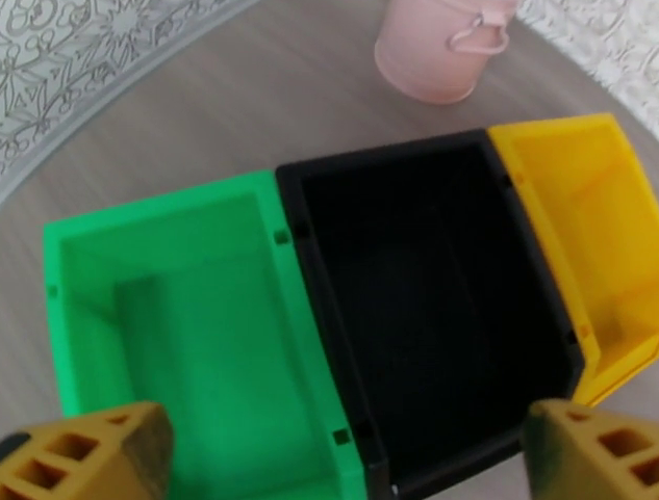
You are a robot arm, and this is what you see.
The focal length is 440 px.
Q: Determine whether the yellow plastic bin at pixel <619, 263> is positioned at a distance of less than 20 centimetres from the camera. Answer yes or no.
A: No
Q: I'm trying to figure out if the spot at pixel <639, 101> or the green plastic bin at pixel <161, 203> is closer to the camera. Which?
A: green plastic bin at pixel <161, 203>
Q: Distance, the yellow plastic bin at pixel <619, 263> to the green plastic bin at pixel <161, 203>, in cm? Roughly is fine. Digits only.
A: 31
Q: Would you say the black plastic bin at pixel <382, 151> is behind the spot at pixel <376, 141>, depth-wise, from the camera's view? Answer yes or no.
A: No
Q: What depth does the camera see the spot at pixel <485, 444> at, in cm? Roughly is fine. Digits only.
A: 20
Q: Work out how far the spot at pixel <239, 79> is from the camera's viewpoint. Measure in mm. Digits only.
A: 311
